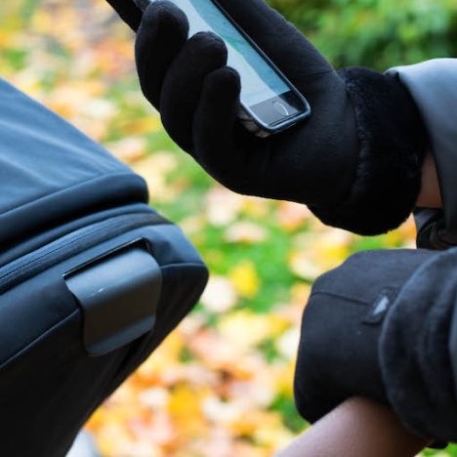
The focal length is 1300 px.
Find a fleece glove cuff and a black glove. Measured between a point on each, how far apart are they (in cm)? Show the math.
Fleece glove cuff: at (380, 155), depth ≈ 70.2 cm
Black glove: at (305, 154), depth ≈ 68.9 cm
Offset in the image plane ≈ 4.1 cm
Depth offset = 70.2 - 68.9 = 1.3 cm
Distance = sqrt(offset in the image plane^2 + depth offset^2) = sqrt(4.1^2 + 1.3^2) = 4.3 cm
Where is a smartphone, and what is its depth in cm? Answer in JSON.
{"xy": [203, 14], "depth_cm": 70.3}
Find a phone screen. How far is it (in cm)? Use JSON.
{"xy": [207, 19], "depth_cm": 70.3}
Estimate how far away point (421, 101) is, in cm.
71.6
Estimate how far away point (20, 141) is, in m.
0.701
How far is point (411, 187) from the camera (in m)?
0.714
